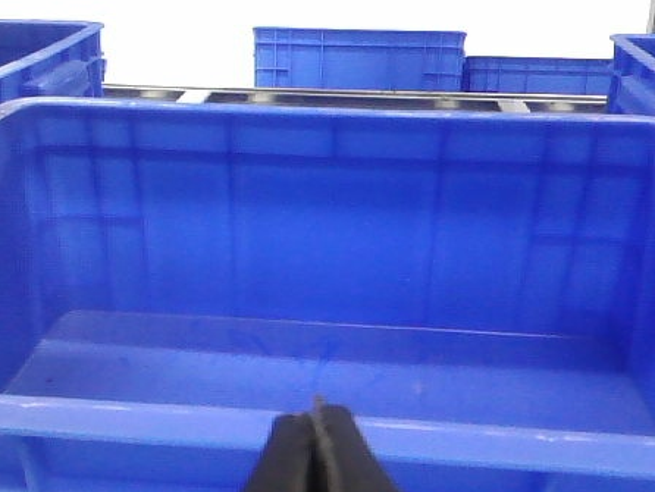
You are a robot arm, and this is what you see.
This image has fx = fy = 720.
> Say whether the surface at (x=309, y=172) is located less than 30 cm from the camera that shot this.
no
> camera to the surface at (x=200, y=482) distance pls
I'd estimate 19.6 cm.
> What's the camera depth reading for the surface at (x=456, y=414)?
It's roughly 44.4 cm from the lens.
